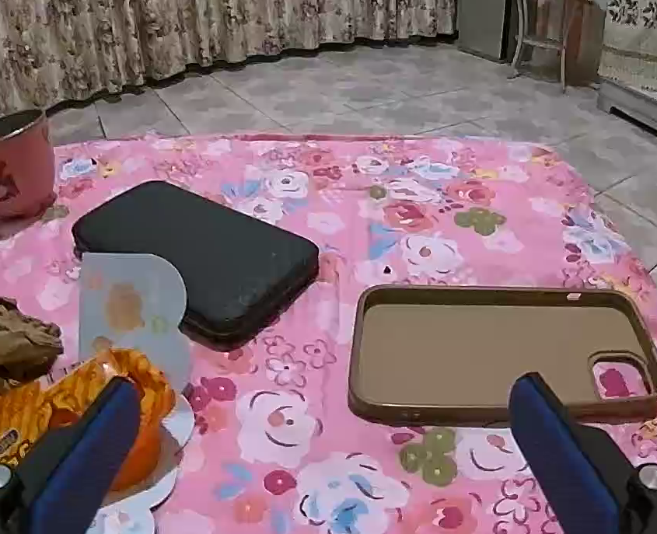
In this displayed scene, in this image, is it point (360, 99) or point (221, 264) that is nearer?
point (221, 264)

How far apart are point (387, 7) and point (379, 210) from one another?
2596 millimetres

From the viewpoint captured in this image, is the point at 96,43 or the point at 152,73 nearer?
the point at 96,43

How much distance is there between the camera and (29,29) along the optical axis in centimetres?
164.2

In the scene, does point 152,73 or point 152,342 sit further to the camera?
point 152,73

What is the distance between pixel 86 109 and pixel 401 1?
1827mm

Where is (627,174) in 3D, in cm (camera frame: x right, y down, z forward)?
(99.0, -29.2, 134.5)

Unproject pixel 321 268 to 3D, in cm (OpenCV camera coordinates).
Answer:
(-0.4, 0.1, 26.4)

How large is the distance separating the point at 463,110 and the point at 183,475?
1824 mm

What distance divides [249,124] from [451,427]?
1633 millimetres

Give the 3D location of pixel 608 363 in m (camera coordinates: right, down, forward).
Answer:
(0.134, 0.048, 0.200)

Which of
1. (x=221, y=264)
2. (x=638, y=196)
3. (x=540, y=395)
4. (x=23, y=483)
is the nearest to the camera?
(x=23, y=483)

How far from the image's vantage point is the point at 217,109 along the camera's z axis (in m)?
1.826

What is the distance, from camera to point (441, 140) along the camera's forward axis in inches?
15.19

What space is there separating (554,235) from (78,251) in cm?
30.3

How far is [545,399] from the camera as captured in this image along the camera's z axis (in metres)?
0.095

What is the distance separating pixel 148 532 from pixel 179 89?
224.4cm

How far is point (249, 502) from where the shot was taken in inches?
6.23

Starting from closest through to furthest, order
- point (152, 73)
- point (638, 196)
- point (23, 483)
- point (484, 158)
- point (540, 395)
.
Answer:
point (23, 483), point (540, 395), point (484, 158), point (638, 196), point (152, 73)

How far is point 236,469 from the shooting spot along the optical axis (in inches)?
6.65

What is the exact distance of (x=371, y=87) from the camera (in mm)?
1967

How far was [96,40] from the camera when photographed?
6.036 feet

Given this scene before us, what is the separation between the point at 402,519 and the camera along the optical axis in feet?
0.496
